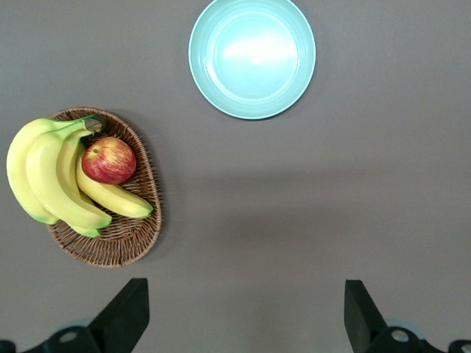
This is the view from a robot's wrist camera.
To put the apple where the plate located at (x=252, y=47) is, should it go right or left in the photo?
right
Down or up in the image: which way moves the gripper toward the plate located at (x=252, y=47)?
up
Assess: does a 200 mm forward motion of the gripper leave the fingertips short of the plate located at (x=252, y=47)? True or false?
true
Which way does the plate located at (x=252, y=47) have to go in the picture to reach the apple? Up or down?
down
